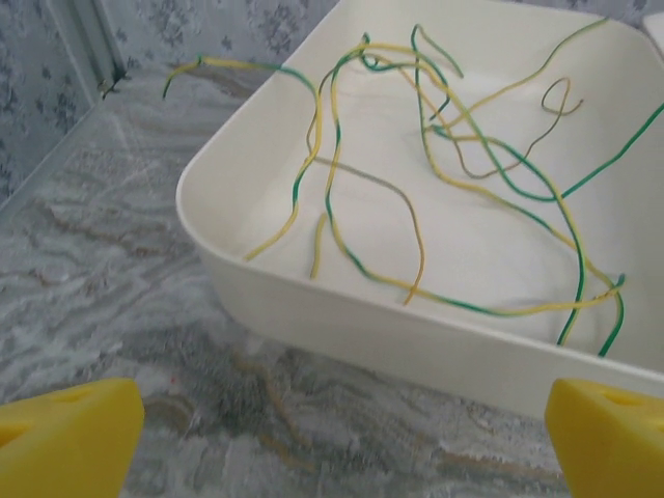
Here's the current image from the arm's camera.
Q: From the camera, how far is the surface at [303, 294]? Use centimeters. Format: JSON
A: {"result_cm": 15.3}
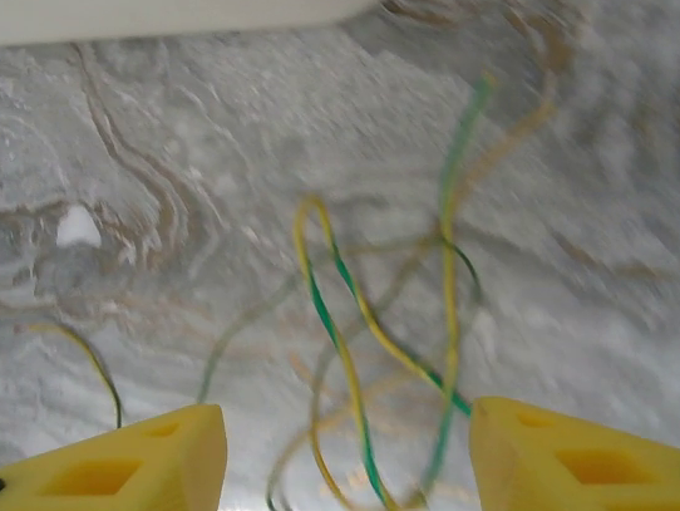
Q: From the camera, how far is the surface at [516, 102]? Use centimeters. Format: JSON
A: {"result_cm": 17.1}
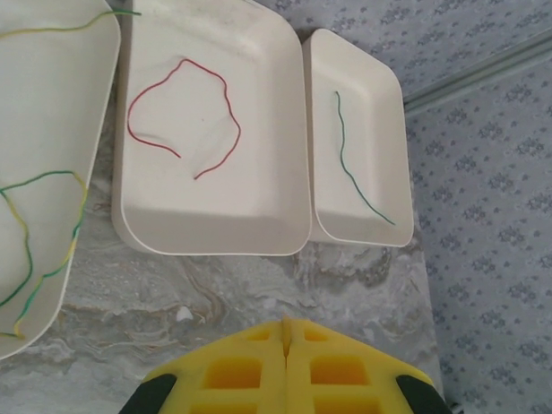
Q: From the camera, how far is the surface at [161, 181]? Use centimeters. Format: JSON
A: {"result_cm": 44.8}
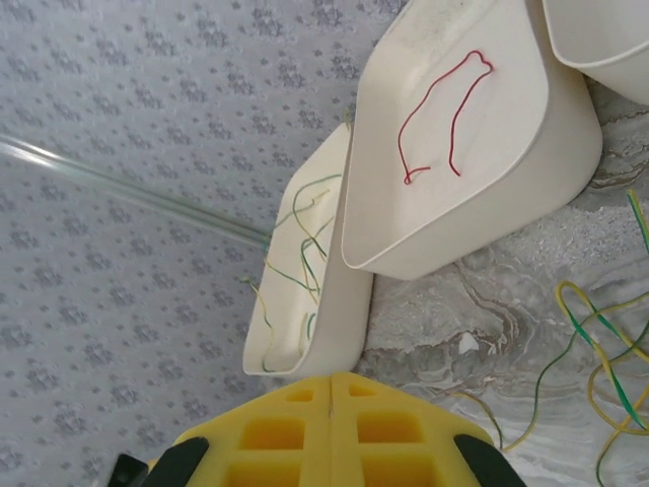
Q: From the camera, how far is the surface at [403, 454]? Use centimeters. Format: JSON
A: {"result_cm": 5.9}
